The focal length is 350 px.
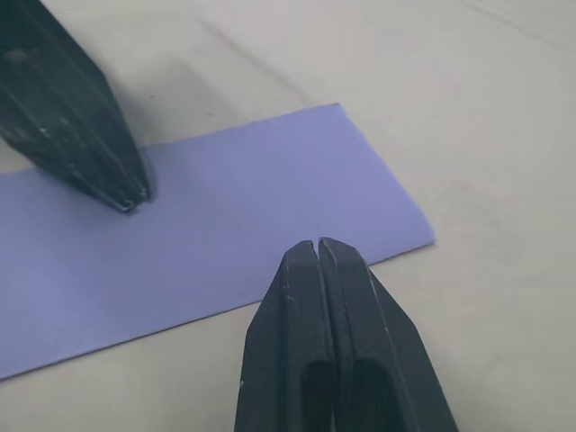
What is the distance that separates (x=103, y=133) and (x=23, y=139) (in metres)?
0.019

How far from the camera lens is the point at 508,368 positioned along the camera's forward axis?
88mm

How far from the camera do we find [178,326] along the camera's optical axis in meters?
0.088

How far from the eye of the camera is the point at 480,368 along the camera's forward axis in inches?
3.45

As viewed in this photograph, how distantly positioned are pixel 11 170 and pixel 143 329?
0.074 metres

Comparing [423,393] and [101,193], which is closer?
[423,393]

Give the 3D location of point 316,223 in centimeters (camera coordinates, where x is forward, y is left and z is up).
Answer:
(11.0, -0.9, -0.3)

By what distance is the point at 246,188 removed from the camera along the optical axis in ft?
0.382

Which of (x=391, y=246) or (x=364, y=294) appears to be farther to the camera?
(x=391, y=246)

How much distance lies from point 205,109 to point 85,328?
0.305 ft

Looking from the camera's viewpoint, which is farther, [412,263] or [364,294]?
[412,263]

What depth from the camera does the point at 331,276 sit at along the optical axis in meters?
0.072

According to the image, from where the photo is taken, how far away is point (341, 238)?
0.107 metres

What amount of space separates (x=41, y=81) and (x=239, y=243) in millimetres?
69

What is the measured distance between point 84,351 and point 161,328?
1.8 centimetres

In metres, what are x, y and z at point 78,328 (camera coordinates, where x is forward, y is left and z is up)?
(0.087, 0.052, -0.029)

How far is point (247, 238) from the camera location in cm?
10.6

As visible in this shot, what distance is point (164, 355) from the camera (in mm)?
84

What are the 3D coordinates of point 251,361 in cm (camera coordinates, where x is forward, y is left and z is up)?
(6.1, 0.6, -2.6)

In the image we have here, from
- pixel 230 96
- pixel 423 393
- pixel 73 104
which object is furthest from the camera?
pixel 230 96

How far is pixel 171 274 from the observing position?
9.8cm

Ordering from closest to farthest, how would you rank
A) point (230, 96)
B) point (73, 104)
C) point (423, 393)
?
point (423, 393) < point (73, 104) < point (230, 96)
